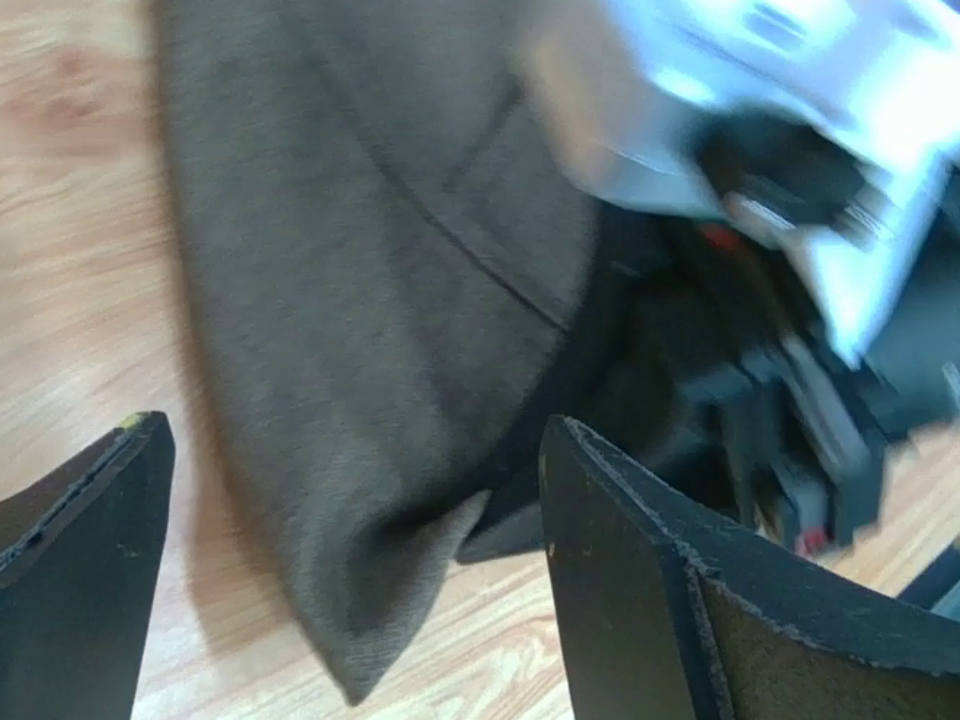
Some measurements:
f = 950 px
<question>Work out how far the cloth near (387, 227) is from the camera's viewpoint.</question>
<answer>The z-distance from the camera to the cloth is 282 mm.</answer>
<question>Find the left/right offset of the cloth relative to the tips of the gripper.</question>
<answer>With respect to the gripper tips, the lateral displacement of the cloth is 8 mm to the right.</answer>
